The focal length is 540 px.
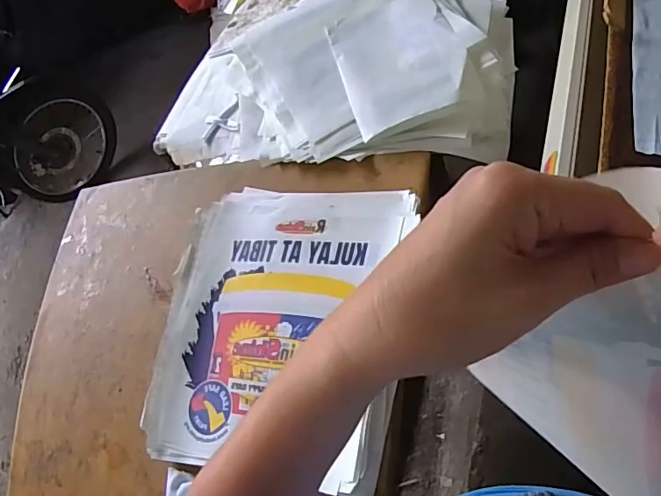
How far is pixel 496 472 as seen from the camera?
1.17 metres

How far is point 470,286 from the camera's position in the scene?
0.18 m

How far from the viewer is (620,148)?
525 mm

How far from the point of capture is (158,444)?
71.6 centimetres

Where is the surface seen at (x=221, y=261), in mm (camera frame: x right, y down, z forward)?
(-167, 15, 817)

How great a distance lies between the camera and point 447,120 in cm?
80.8

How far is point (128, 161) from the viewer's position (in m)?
2.47

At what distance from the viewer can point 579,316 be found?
0.21m

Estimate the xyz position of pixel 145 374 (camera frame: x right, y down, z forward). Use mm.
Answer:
(-305, 179, 817)

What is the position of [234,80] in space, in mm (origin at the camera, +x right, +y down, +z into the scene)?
(-203, -331, 1026)

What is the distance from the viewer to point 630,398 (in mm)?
222

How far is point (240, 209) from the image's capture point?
851 mm
